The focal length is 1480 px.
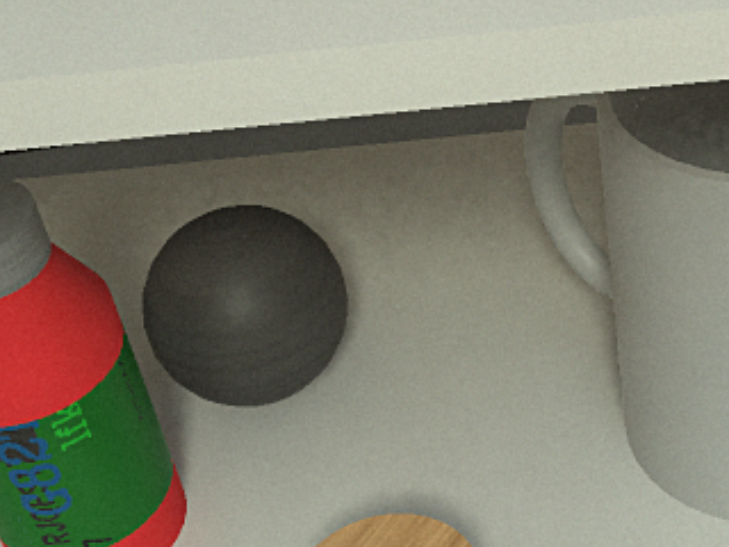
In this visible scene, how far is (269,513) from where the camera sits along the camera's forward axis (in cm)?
40.3

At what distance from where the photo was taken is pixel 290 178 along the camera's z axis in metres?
0.519

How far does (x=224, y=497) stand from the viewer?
1.346 ft

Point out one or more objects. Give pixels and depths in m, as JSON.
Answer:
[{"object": "bottle", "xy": [39, 393], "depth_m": 0.350}, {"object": "ball", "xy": [244, 306], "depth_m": 0.398}]

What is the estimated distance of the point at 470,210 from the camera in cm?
48.8
